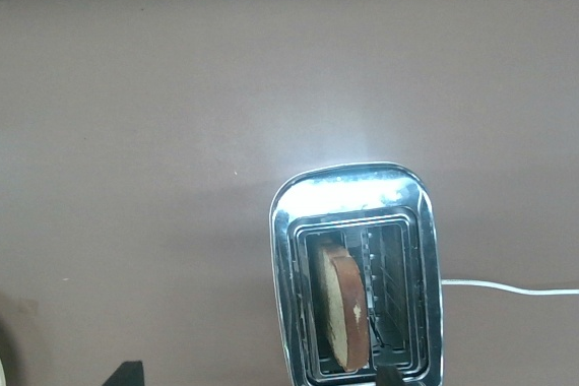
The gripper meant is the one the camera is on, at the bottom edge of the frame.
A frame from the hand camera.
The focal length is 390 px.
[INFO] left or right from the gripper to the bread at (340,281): Right.
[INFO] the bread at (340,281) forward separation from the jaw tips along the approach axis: 0.159 m.
